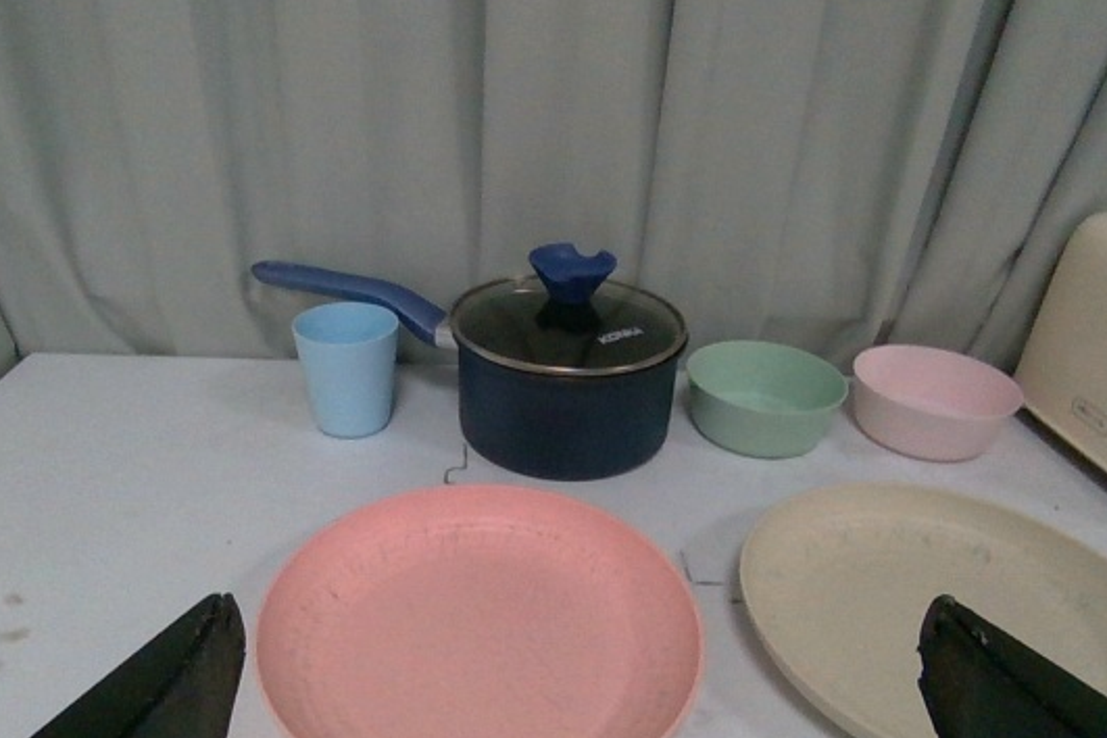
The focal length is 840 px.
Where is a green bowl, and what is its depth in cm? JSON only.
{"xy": [755, 382], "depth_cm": 68.0}
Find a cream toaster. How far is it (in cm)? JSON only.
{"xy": [1085, 374], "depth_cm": 60.3}
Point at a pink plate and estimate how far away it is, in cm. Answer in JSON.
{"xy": [478, 653], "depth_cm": 43.7}
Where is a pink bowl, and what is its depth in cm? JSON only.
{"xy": [918, 384], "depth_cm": 67.7}
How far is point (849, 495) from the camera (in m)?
0.528
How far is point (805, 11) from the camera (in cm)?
54.1
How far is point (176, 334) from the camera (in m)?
0.709
